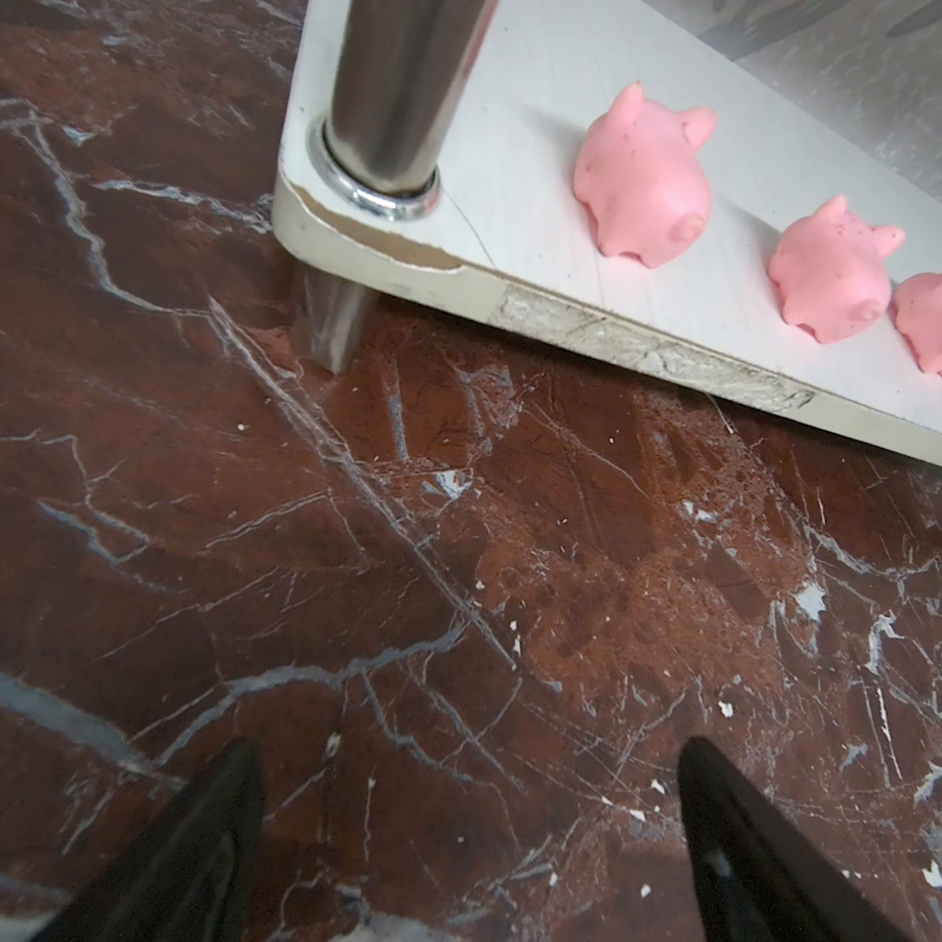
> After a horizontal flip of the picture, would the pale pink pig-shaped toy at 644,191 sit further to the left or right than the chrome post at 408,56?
left
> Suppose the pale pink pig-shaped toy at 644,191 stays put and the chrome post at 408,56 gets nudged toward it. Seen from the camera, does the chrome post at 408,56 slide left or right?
right
